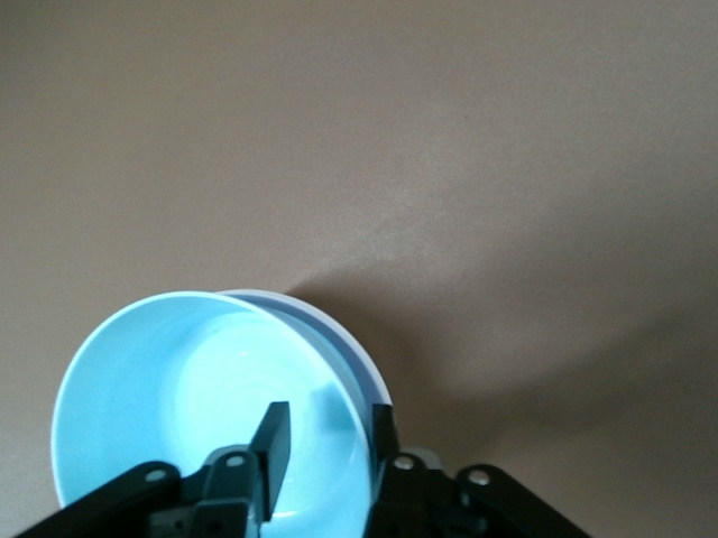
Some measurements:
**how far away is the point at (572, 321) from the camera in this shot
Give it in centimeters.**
Somewhere near 18.0 centimeters.

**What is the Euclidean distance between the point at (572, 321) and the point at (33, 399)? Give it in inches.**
approx 12.2 inches

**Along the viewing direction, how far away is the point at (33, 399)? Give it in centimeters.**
26.6 centimeters, roughly.

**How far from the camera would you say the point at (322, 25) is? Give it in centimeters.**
It's 20.9 centimeters away.

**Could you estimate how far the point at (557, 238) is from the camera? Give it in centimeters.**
That's 18.1 centimeters.

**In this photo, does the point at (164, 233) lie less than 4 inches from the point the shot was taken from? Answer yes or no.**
No

